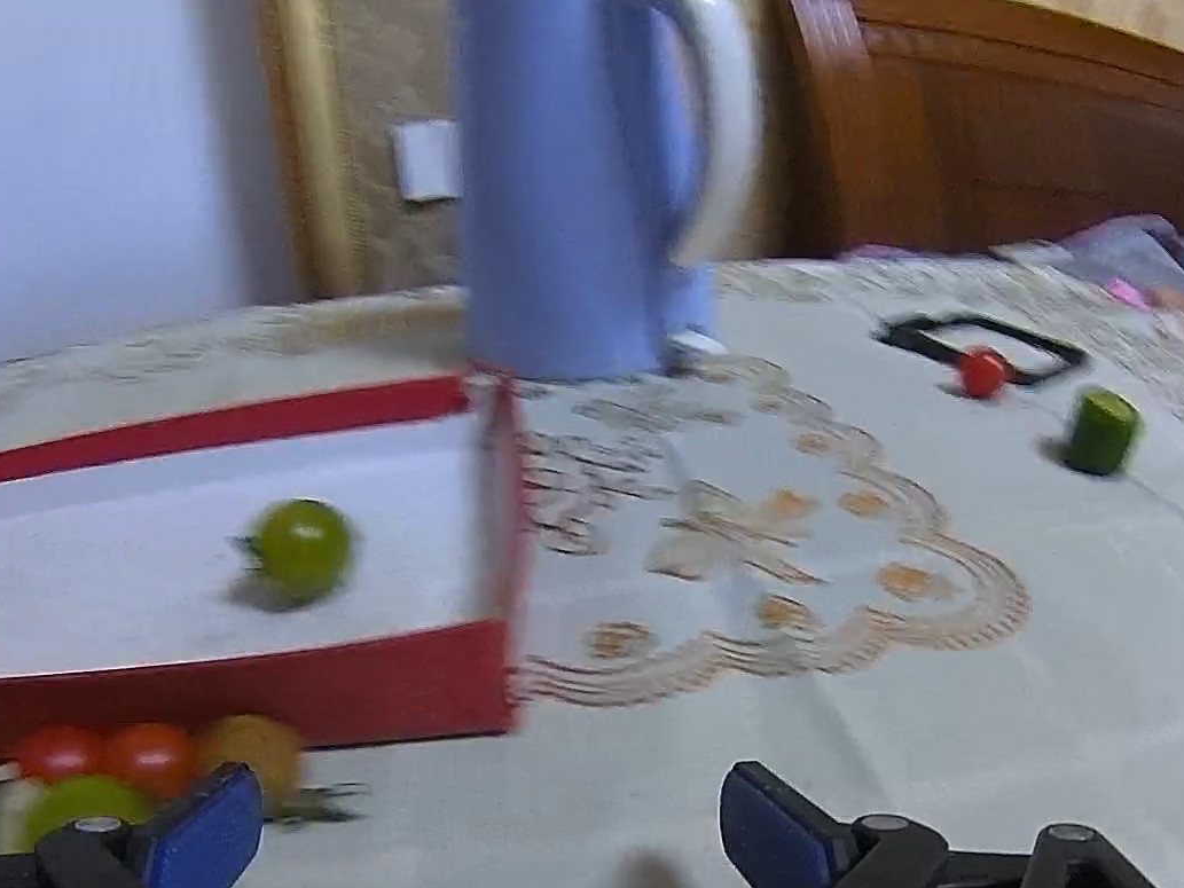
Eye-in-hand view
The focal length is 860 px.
Q: Measuring horizontal pixel position from the image's left edge, is the blue kettle at x=601, y=73 farther from that edge than the green tomato at x=302, y=539? Return JSON.
A: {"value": "yes"}
Q: After exchanging the positions of the small red tomato at x=65, y=751 and the blue kettle at x=601, y=73, would the camera see the blue kettle at x=601, y=73 as the nearer of the two? Return JSON.
A: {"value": "yes"}
Q: Which would you need a bigger bag to carry, the green tomato at x=302, y=539 or the blue kettle at x=601, y=73? Return JSON.
A: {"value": "the blue kettle"}
Q: Placing cropped thumbnails of the green tomato at x=302, y=539 and the blue kettle at x=601, y=73 side by side in their original left-to-right order, which would be at the left end, the green tomato at x=302, y=539 or the blue kettle at x=601, y=73? Return JSON.
A: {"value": "the green tomato"}
Q: For the quickest grab of the small red tomato at x=65, y=751, should the gripper parked at the right or left edge of the picture be used? Return JSON.
A: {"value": "left"}
Q: Suppose the gripper picks items starting from the bottom of the frame and working up. Which of the blue kettle at x=601, y=73 or the green tomato at x=302, y=539 does it pick second? Return JSON.
A: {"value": "the blue kettle"}
